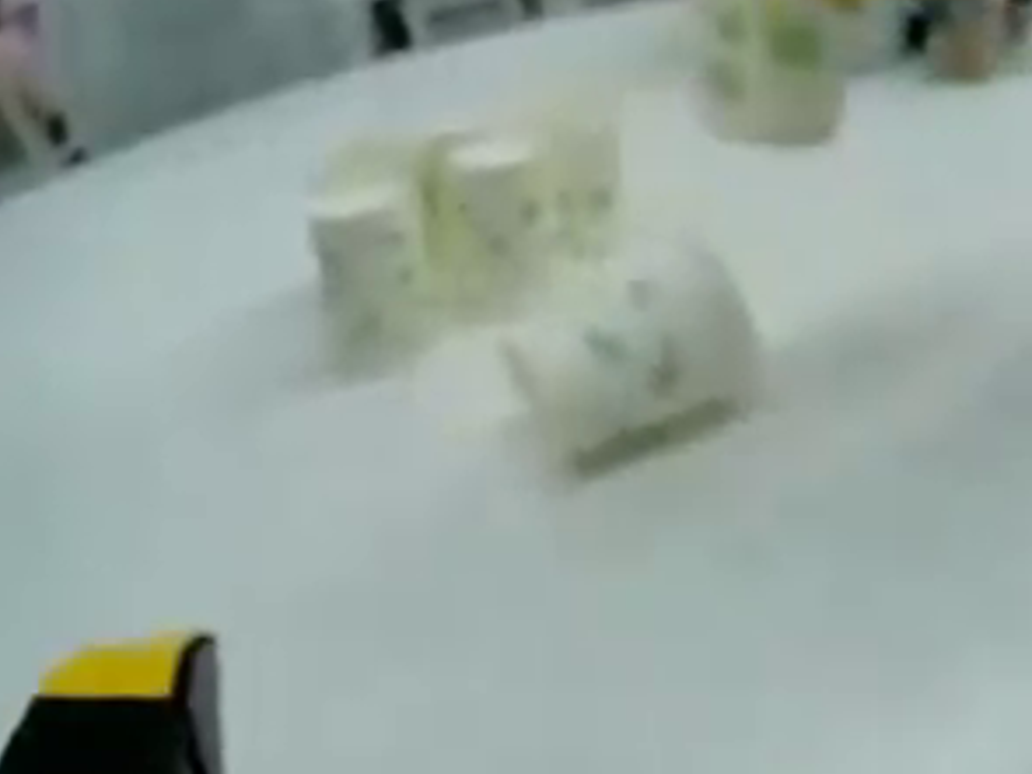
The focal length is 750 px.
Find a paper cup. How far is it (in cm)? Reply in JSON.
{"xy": [638, 351], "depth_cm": 28.6}
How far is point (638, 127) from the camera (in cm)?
66.2
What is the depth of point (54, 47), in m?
0.828
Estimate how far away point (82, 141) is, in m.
0.880
